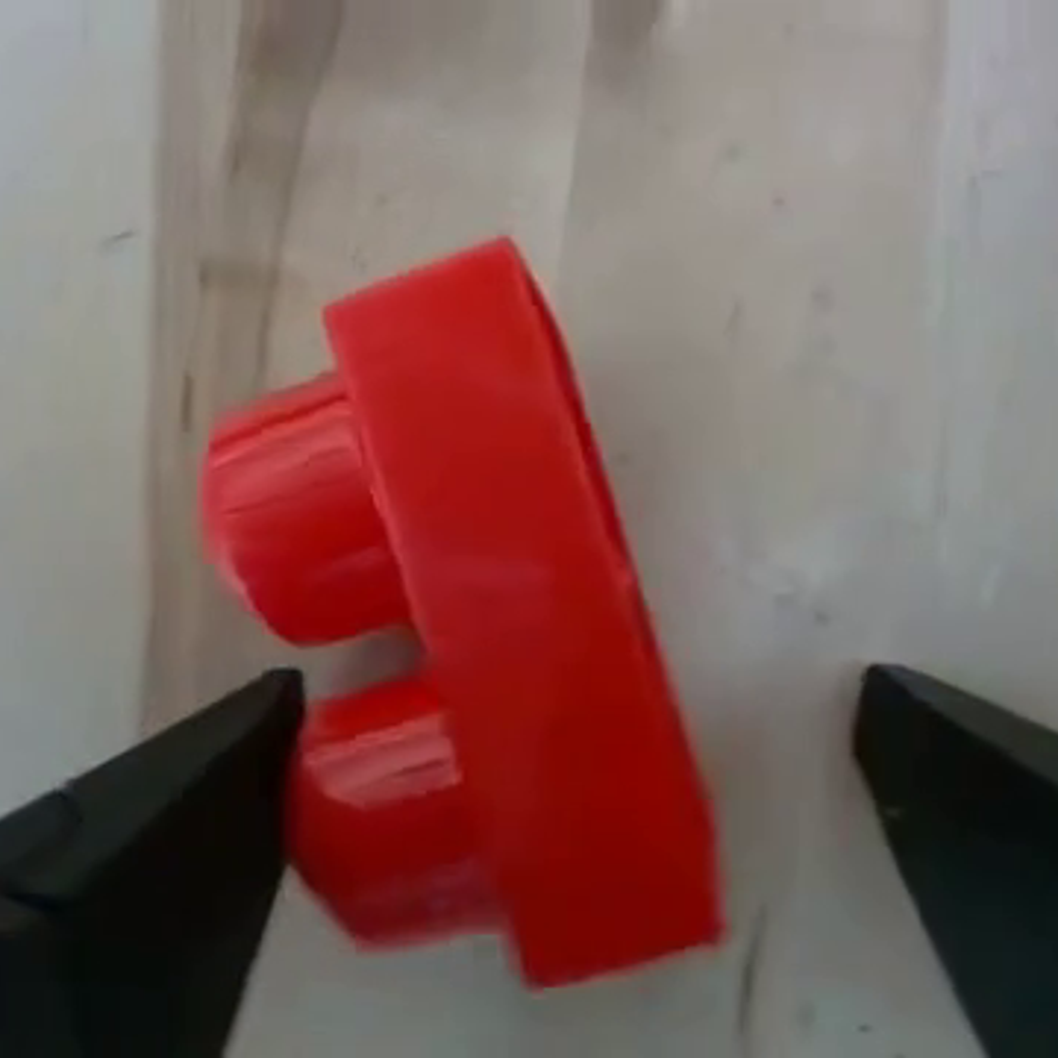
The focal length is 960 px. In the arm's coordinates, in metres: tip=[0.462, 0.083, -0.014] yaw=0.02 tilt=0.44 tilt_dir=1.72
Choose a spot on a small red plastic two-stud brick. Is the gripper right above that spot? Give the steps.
Small red plastic two-stud brick: pixel (409, 504)
Spot straight below the gripper: (592, 704)
Gap right in the picture ~ -0.015 m
Gap up in the picture ~ 0.018 m
Picture right, in the arm's axes = (cos(yaw), sin(yaw)) = (cos(0.02), sin(0.02)) = (1.000, 0.020)
Picture up, in the arm's axes = (-sin(yaw), cos(yaw)) = (-0.020, 1.000)
Move = gap right * picture right + gap up * picture up = -0.015 * (1.000, 0.020) + 0.018 * (-0.020, 1.000) = (-0.015, 0.018) m
Goal = tip + move = (0.462, 0.083) + (-0.015, 0.018) = (0.447, 0.101) m
Distance to move = sqrt((-0.015)**2 + 0.018**2) = 0.023 m
Lined up (within 0.02 m)? 0.023 >= 0.02, so no
